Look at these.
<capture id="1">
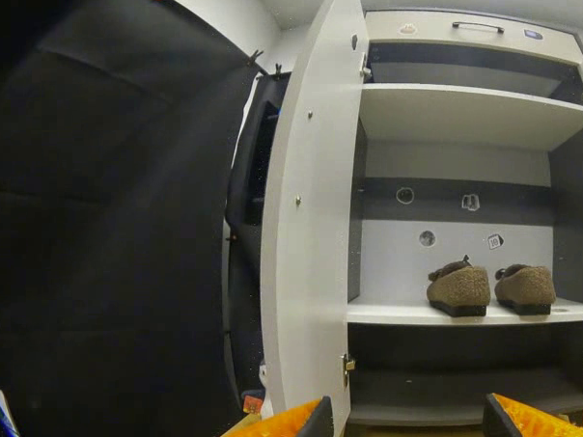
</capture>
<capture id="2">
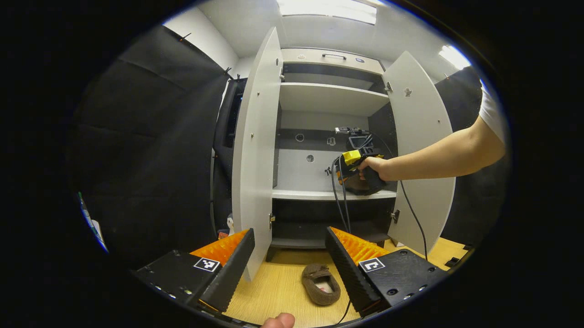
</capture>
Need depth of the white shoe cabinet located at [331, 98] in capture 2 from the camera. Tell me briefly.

Looks like 21.9 in.

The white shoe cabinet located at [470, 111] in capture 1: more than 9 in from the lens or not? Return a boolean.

true

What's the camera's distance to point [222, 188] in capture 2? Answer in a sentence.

Point [222, 188] in capture 2 sits about 36.7 in away.

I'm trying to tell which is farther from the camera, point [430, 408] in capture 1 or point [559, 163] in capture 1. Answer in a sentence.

My answer is point [559, 163] in capture 1.

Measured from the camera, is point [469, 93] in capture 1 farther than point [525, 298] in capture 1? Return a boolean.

true

